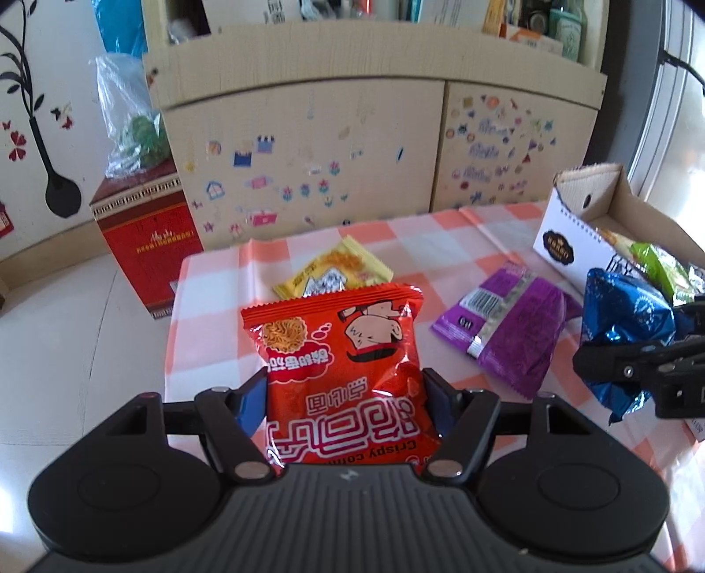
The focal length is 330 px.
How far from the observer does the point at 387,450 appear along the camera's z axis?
11.2 cm

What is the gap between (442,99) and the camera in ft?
0.90

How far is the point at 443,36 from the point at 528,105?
0.14 metres

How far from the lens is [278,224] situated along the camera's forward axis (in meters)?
0.34

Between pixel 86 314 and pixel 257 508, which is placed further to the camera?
pixel 86 314

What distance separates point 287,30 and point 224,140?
11.4cm

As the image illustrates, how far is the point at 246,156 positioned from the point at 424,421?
0.27 meters

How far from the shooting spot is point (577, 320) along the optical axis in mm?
238

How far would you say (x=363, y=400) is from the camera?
125mm

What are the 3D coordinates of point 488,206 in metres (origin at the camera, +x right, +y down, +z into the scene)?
(0.183, -0.117, 0.393)

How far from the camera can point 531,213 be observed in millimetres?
369

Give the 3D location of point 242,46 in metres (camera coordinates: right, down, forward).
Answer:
(-0.086, -0.203, 0.199)

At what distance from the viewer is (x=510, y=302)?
8.61 inches

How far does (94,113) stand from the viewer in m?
0.50

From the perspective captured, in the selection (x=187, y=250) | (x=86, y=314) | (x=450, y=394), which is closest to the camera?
(x=450, y=394)

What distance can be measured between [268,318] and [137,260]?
0.49 meters

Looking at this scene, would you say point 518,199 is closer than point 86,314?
Yes

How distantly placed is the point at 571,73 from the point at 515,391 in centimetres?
38.1

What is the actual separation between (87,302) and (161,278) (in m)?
0.34

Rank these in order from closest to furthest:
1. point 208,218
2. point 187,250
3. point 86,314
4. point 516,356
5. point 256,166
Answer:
point 516,356 → point 256,166 → point 208,218 → point 187,250 → point 86,314

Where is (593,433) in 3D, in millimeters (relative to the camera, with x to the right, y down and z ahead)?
(63, 36, 62)

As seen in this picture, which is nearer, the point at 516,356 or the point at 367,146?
the point at 516,356

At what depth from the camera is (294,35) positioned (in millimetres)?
204
